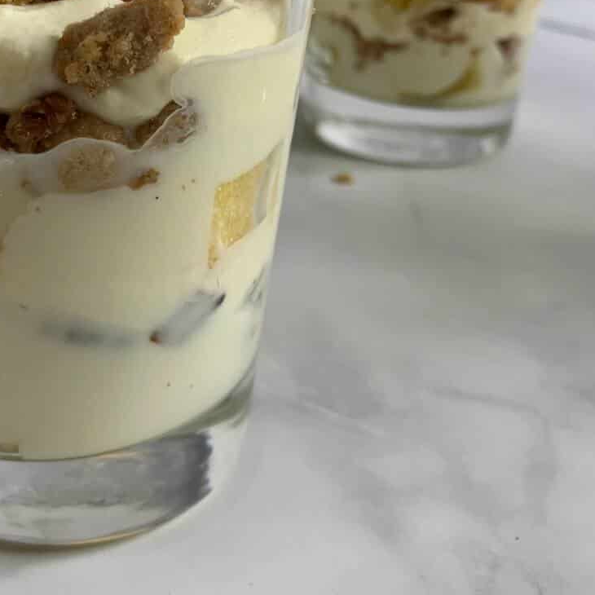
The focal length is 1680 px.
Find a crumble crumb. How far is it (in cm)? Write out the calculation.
Pixel: (119, 41)
Opposite edges: (58, 75), (182, 4)
Size in the image = sqrt((182 - 58)^2 + (75 - 4)^2) = 143 px
Actual size ≈ 2.0 cm
Depth = focal length * actual size / size in the image = 1680 * 2.0 / 143 = 23.5 cm
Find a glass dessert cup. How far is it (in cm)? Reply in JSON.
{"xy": [68, 228], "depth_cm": 24.6}
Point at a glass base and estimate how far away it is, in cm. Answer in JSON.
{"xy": [68, 482], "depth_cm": 26.4}
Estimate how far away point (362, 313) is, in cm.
34.4
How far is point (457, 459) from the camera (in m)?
0.294
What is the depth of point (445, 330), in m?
0.338
